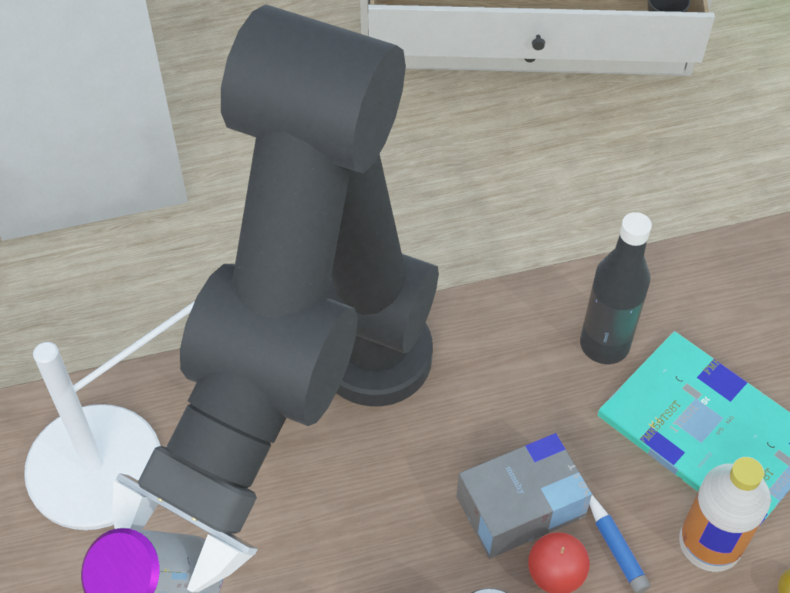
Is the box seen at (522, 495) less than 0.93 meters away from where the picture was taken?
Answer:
No.
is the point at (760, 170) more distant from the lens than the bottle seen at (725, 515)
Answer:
Yes.
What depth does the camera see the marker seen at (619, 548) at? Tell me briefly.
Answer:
The marker seen at (619, 548) sits 1.33 meters from the camera.
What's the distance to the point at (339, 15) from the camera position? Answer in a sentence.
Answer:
The range from the camera to the point at (339, 15) is 2.87 meters.
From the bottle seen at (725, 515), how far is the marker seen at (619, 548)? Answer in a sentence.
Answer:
The vector from the bottle seen at (725, 515) to the marker seen at (619, 548) has a length of 0.14 meters.
